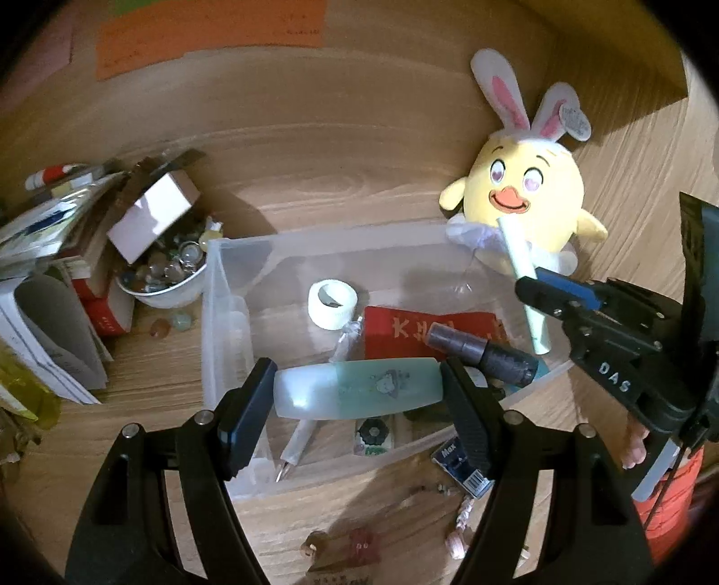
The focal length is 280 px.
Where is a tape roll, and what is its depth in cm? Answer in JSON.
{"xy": [333, 299], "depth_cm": 22.8}
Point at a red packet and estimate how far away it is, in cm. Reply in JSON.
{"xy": [393, 332], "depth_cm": 21.2}
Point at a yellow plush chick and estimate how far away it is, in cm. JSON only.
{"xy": [522, 173], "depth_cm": 23.5}
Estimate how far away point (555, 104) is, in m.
0.22
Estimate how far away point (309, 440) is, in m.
0.17
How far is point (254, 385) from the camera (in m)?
0.09
